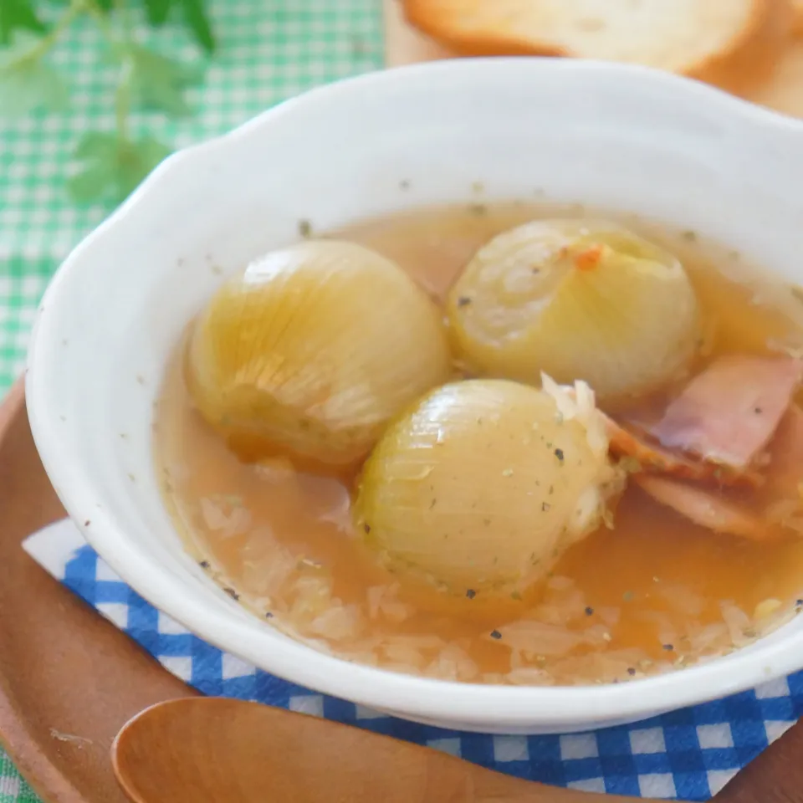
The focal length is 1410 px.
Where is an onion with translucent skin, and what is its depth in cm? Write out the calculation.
Position in the image: (485, 485)
Edges: (360, 533), (606, 437)
Size in pixels = sqrt((606 - 360)**2 + (533 - 437)**2) = 264 px
Actual size ~ 4.6 cm
Depth = focal length * actual size / size in pixels = 1410 * 4.6 / 264 = 24.6 cm
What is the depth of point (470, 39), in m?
0.372
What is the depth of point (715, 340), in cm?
28.9
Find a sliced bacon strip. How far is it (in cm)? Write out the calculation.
Position in the image: (672, 460)
Edges: (609, 438), (758, 485)
Size in pixels = sqrt((758 - 609)**2 + (485 - 438)**2) = 156 px
Actual size ~ 3.0 cm
Depth = focal length * actual size / size in pixels = 1410 * 3.0 / 156 = 27.1 cm
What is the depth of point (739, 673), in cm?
21.4
